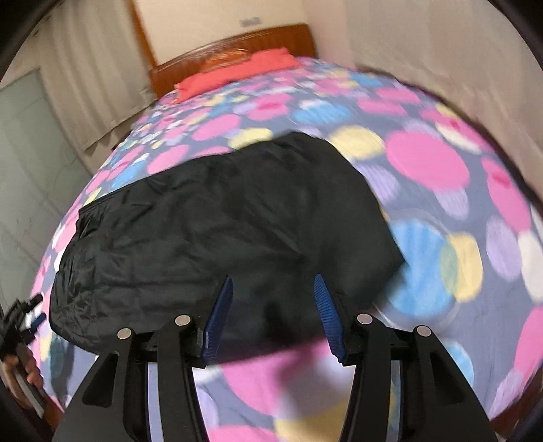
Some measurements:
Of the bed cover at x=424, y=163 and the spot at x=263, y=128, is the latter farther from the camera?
Yes
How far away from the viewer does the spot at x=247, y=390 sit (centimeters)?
14.5 centimeters
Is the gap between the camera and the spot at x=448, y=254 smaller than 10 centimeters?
No
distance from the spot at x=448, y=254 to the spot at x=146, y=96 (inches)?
85.8 inches
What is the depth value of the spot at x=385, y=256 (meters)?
0.142 meters
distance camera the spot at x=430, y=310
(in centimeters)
15.3 centimeters
